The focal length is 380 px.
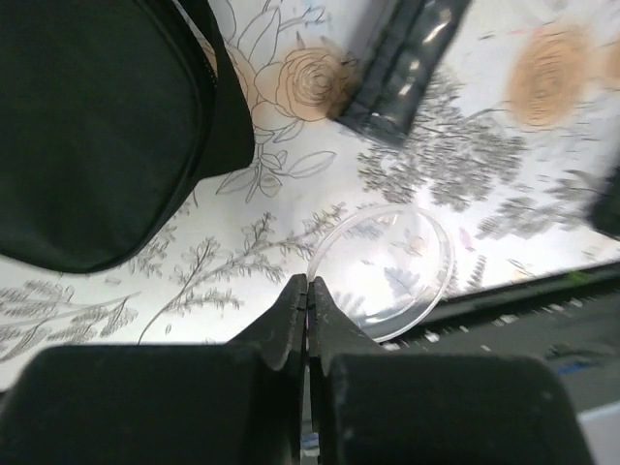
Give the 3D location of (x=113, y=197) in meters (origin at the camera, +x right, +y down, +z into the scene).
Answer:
(-0.066, -0.013, 0.125)

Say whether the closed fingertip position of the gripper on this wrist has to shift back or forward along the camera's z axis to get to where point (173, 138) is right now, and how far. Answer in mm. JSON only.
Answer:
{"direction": "back", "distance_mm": 29}

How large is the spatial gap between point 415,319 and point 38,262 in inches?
6.72

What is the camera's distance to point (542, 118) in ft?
0.560

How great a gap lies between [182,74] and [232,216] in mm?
60

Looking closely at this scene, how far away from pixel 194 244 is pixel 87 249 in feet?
0.133

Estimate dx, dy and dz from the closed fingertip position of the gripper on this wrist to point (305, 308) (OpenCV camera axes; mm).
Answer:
(0, 1, -41)

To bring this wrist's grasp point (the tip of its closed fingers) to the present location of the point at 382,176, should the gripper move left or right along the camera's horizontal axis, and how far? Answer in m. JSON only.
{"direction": "right", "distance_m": 0.033}

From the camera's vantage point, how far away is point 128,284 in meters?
0.158

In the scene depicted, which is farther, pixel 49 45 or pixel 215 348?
pixel 49 45

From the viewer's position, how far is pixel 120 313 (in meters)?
0.164

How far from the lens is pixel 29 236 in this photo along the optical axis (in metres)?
0.120

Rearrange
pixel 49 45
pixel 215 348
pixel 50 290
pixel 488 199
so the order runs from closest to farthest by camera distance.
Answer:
pixel 215 348 → pixel 49 45 → pixel 50 290 → pixel 488 199

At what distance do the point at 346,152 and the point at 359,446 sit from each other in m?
0.136

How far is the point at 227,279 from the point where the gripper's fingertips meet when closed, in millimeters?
41

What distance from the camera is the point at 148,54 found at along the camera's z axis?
0.109 metres

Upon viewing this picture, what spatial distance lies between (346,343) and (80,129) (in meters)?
0.102

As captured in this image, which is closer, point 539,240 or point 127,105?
point 127,105

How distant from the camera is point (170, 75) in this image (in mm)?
112

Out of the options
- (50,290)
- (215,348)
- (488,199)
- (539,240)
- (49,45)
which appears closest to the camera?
(215,348)

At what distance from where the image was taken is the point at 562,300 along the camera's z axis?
23.5 centimetres

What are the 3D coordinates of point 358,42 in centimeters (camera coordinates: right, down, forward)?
(1.7, -7.1, 13.8)

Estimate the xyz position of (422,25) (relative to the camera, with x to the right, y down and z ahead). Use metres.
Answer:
(0.036, -0.067, 0.119)

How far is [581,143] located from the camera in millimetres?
182

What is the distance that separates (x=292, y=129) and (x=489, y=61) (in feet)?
0.283

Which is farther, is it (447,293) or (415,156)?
(447,293)

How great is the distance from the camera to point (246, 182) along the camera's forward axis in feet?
0.496
